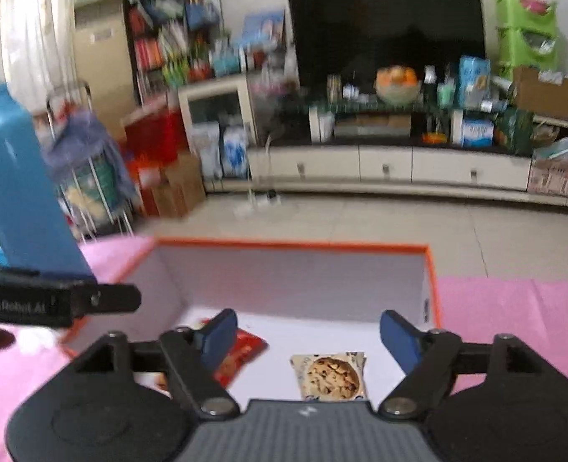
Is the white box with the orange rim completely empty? No
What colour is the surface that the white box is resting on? Pink
Camera distance of the red packet at <240, 355> (metres)? A rough figure will do. 0.3 meters
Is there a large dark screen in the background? Yes
